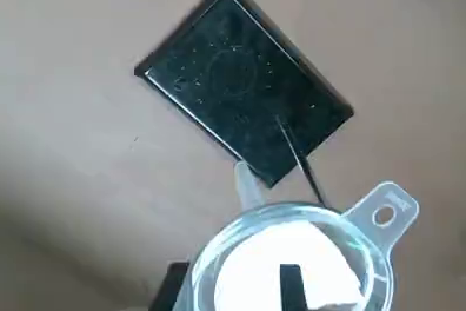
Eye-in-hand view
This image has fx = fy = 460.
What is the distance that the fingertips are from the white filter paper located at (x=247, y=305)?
~27 millimeters
